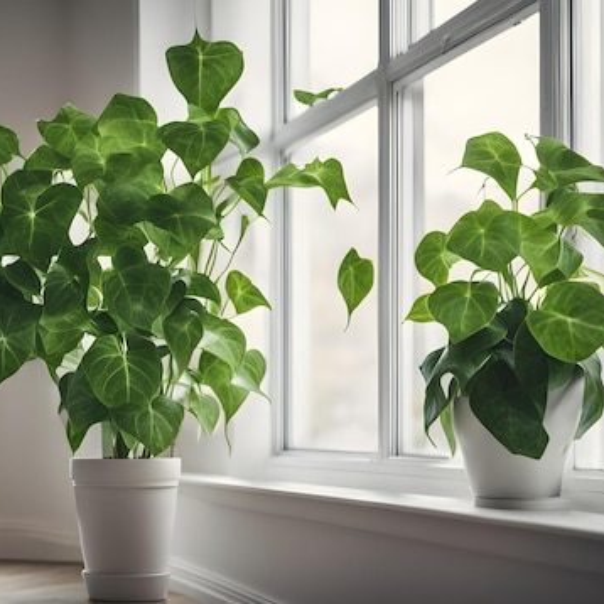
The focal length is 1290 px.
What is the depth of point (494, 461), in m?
2.020
